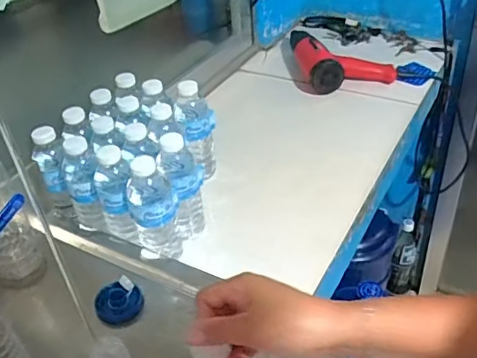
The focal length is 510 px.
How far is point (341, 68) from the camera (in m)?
1.06
